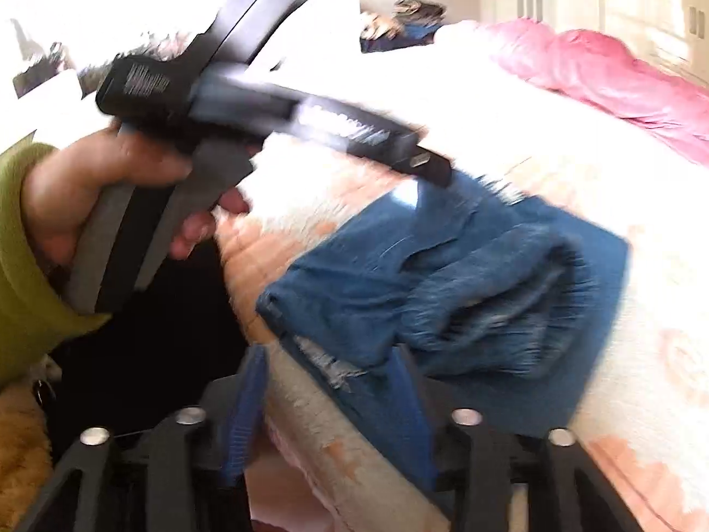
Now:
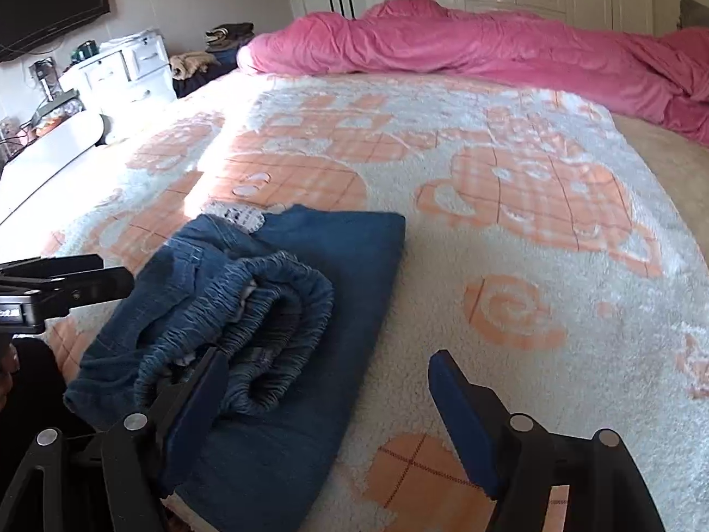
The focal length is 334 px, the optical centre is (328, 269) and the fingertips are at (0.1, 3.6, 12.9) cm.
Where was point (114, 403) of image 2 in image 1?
[349, 325]
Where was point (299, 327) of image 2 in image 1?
[556, 310]
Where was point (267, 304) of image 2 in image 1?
[555, 276]
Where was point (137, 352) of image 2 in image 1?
[405, 276]
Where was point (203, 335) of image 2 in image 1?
[504, 281]
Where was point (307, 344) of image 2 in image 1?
[571, 327]
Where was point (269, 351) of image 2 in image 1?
[544, 321]
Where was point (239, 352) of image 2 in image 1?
[522, 311]
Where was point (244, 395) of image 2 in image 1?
[532, 354]
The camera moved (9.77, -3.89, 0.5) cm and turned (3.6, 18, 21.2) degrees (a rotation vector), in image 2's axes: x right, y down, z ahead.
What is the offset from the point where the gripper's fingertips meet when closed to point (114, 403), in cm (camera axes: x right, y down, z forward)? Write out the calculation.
Same point in image 1: (349, 325)
Lens distortion: too large to triangulate
Depth ≈ 15.5 cm
Right of the camera ≈ -12.6 cm
Down from the camera ≈ 7.9 cm
From the fingertips = (right, down, depth) - fingertips = (-12.6, 7.9, 15.5) - (0.1, 3.6, 12.9) = (-12.7, 4.3, 2.6) cm
Between the fingers? no
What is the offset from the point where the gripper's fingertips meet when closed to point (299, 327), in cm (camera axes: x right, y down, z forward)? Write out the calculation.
Same point in image 1: (556, 310)
Lens distortion: too large to triangulate
Depth ≈ 18.4 cm
Right of the camera = (x - centre x) · depth / focal length = (299 - 328) · 18.4 / 334 = -1.6 cm
Down from the camera = (y - centre y) · depth / focal length = (327 - 269) · 18.4 / 334 = 3.2 cm
From the fingertips = (right, down, depth) - fingertips = (-1.6, 3.2, 18.4) - (0.1, 3.6, 12.9) = (-1.7, -0.4, 5.5) cm
Between the fingers? no
